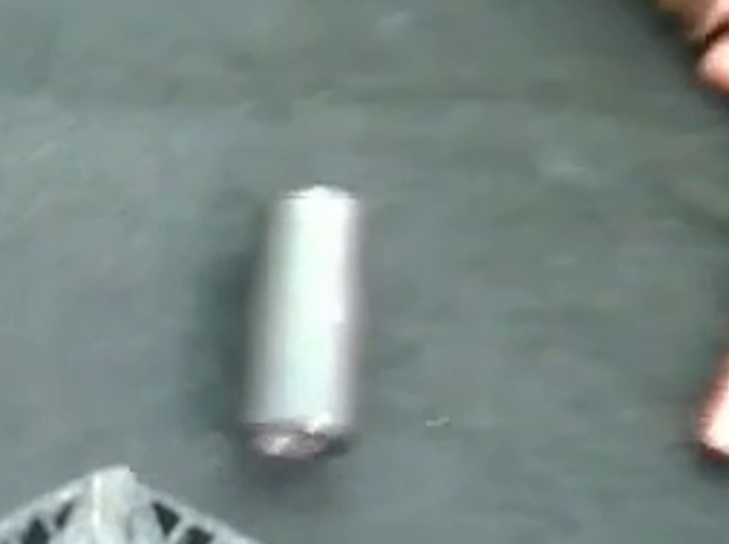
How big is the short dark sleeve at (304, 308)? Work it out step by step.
Actual span ≈ 4.0 cm
Edge pixels: (296, 454), (311, 187)
Span in pixels = √((311 - 296)² + (454 - 187)²) = 267 px
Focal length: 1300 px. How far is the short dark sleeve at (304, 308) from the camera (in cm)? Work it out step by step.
Depth = focal length · actual span / span in pixels = 1300 · 4.0 / 267 = 19.5 cm
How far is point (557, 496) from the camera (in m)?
0.19
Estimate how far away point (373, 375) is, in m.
0.20
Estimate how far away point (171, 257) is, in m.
0.20
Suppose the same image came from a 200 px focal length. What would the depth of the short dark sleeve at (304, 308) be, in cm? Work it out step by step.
Depth = focal length · actual span / span in pixels = 200 · 4.0 / 267 = 3.0 cm
